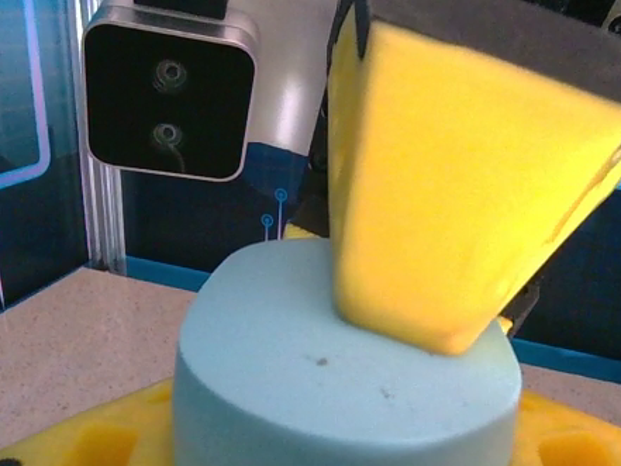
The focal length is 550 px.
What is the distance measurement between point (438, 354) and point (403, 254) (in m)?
0.012

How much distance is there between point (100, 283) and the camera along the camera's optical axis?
0.740 metres

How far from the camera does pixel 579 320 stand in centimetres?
63.5

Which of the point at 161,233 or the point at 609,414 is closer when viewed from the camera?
the point at 609,414

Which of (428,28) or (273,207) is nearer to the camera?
(428,28)

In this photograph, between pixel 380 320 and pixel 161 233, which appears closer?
pixel 380 320

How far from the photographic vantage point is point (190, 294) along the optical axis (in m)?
0.725

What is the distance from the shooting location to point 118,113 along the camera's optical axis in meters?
0.139

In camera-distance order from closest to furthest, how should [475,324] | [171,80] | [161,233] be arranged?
[475,324]
[171,80]
[161,233]

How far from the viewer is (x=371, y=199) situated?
6.1cm

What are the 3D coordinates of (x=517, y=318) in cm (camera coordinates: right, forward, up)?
(4.9, 12.9, -2.0)

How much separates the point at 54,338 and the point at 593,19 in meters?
0.634

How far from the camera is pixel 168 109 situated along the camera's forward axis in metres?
0.139

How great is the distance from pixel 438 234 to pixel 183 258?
777 millimetres

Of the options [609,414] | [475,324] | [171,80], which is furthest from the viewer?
[609,414]

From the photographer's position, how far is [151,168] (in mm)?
151

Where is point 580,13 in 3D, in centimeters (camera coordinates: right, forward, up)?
(5.8, 11.3, 4.7)

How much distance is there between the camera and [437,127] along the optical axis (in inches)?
2.38

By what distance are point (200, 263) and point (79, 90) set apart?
288 mm

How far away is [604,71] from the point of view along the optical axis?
0.220 ft

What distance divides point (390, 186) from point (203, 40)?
8.5cm

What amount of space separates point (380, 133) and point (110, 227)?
0.805m

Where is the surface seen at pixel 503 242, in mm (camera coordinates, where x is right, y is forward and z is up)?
(21, 60, -1)
